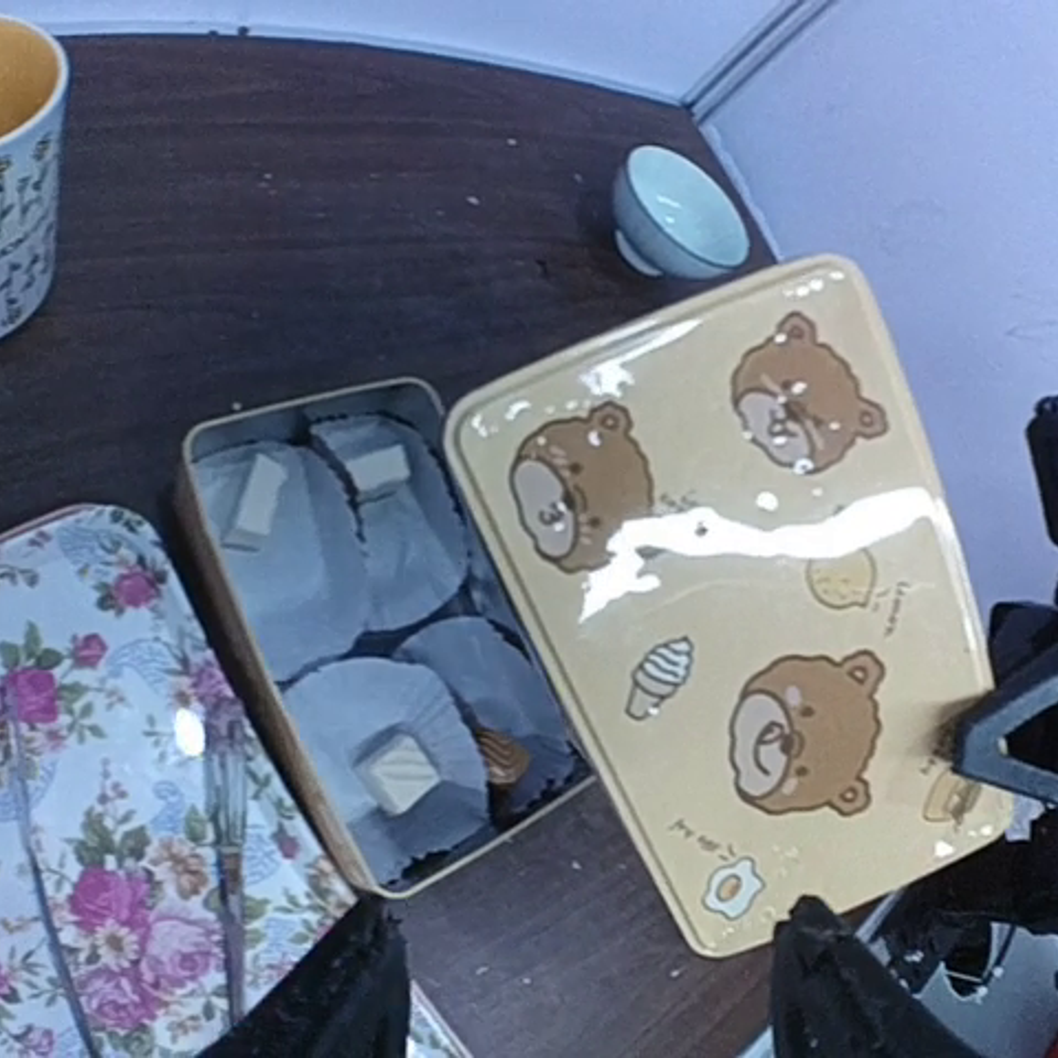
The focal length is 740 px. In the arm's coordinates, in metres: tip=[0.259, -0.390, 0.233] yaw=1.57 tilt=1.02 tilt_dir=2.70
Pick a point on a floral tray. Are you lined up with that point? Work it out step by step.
Floral tray: at (67, 622)
Going straight down, the gripper lands at: (275, 887)
Offset right in the image ≈ -0.098 m
Offset up in the image ≈ 0.085 m
Image right, in the arm's axes = (cos(yaw), sin(yaw)) = (cos(1.57), sin(1.57)) = (0.001, 1.000)
Image up, in the arm's axes = (-sin(yaw), cos(yaw)) = (-1.000, 0.001)
Move = offset right × image right + offset up × image up = -0.098 × (0.001, 1.000) + 0.085 × (-1.000, 0.001) = (-0.085, -0.098) m
New position = tip + move = (0.259, -0.390) + (-0.085, -0.098) = (0.174, -0.488) m
Length of the move = √((-0.085)² + (-0.098)²) = 0.130 m
Lined up (within 0.02 m)? 0.130 ≥ 0.02, so no
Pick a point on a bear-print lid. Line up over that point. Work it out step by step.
Bear-print lid: at (704, 490)
Going straight down, the gripper lands at: (275, 887)
Offset right in the image ≈ 0.050 m
Offset up in the image ≈ 0.099 m
Image right, in the arm's axes = (cos(yaw), sin(yaw)) = (cos(1.57), sin(1.57)) = (0.001, 1.000)
Image up, in the arm's axes = (-sin(yaw), cos(yaw)) = (-1.000, 0.001)
Move = offset right × image right + offset up × image up = 0.050 × (0.001, 1.000) + 0.099 × (-1.000, 0.001) = (-0.099, 0.050) m
New position = tip + move = (0.259, -0.390) + (-0.099, 0.050) = (0.160, -0.340) m
Length of the move = √((-0.099)² + 0.050²) = 0.111 m
Already lined up (within 0.02 m)? 0.111 ≥ 0.02, so no
